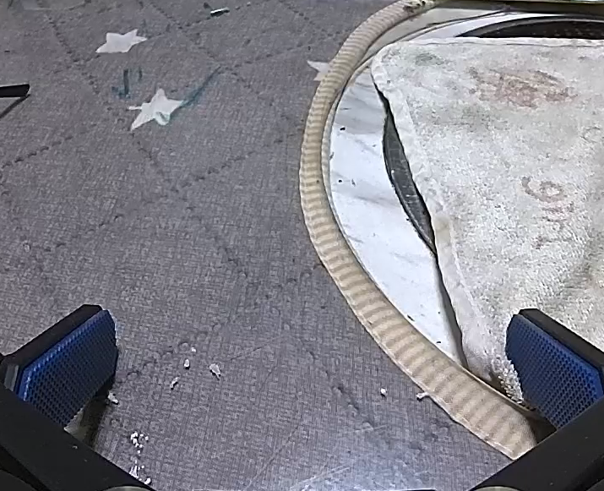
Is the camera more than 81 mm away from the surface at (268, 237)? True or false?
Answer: True
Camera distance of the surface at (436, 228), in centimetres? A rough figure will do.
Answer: 19 cm
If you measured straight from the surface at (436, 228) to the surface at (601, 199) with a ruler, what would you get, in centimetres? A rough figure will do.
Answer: 6 cm
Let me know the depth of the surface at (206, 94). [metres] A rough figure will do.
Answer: 0.24 m
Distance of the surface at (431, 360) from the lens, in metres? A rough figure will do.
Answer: 0.15 m
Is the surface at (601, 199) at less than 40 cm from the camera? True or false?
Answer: True
